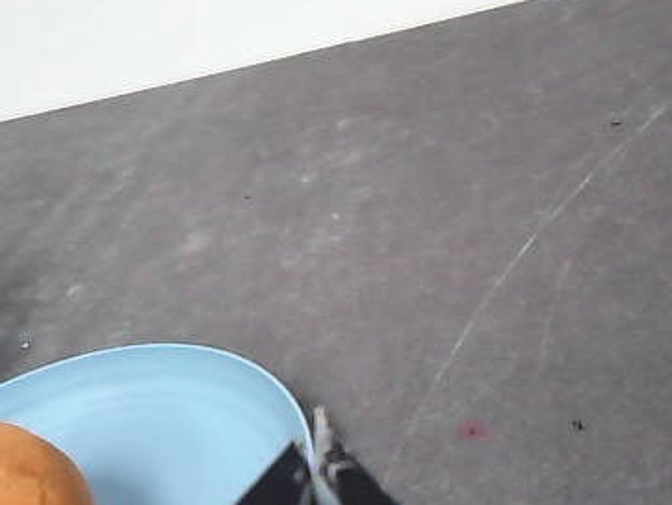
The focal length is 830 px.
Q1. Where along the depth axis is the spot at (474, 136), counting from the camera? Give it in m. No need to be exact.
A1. Looks like 0.53 meters.

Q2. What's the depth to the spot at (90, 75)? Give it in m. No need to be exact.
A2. I'd say 0.81 meters.

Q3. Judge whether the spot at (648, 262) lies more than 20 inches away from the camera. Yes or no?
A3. no

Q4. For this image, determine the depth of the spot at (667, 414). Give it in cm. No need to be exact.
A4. Roughly 29 centimeters.

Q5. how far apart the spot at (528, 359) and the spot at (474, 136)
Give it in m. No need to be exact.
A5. Estimated: 0.23 meters.

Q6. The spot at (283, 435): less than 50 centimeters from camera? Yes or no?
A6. yes

